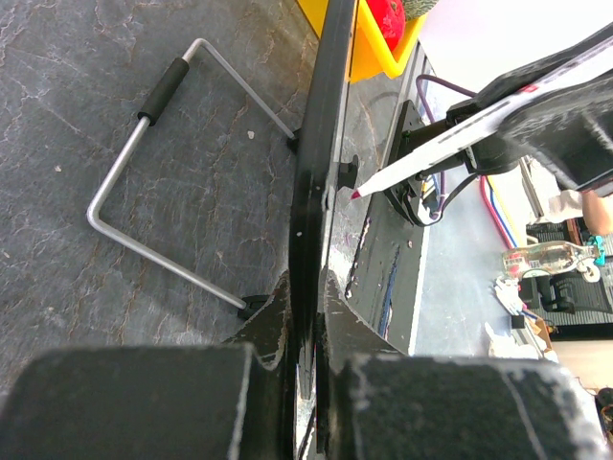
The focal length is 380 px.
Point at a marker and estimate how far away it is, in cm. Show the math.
Pixel: (592, 62)
Opposite edges: (478, 112), (491, 133)
Apparent size = √((491 − 478)² + (133 − 112)²) = 25 px
Actual size ≈ 1.0 cm
Distance from the camera = focal length × actual size ÷ apparent size = 380 × 1.0 ÷ 25 = 15.2 cm
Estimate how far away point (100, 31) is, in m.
0.203
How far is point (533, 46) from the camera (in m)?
0.641
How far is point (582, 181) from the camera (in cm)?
18.7
